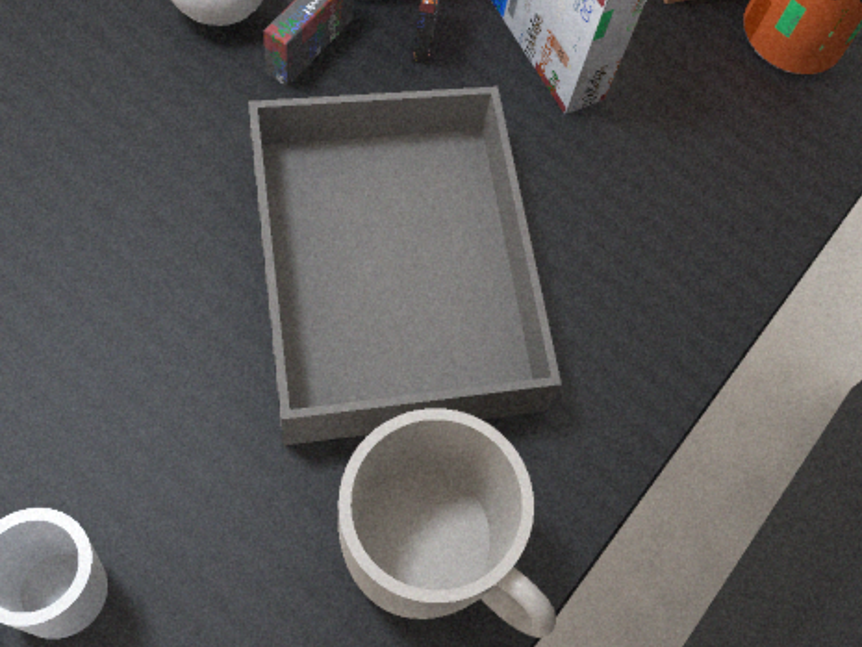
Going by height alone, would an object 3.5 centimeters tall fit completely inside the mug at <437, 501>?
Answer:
yes
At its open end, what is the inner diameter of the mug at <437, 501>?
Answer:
7.1 centimeters
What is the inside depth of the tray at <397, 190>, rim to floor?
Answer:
3.6 centimeters
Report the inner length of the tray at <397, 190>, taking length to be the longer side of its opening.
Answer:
16.2 centimeters
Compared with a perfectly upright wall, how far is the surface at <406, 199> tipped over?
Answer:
90 degrees
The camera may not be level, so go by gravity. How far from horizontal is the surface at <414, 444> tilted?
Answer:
87 degrees
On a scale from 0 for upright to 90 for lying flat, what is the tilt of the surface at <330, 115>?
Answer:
0 degrees
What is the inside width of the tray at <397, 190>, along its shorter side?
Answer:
12.2 centimeters
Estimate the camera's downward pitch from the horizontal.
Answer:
66 degrees
